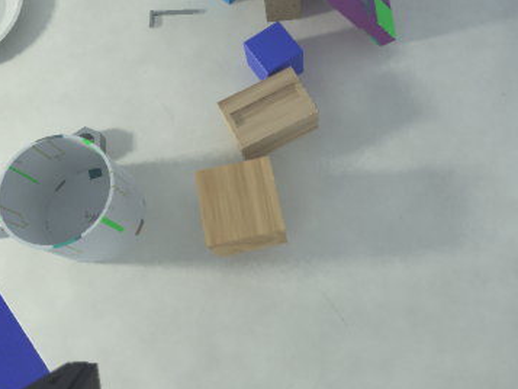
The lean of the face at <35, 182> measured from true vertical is 0°.
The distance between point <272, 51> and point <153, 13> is 5.4 inches.
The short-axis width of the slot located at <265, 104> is 0.6 inches.
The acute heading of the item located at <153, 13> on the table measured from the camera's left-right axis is 1°.
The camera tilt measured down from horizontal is 74°.
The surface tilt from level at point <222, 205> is 0°.
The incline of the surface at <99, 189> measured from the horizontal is 0°.
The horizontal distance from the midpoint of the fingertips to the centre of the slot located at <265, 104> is 7.6 inches.
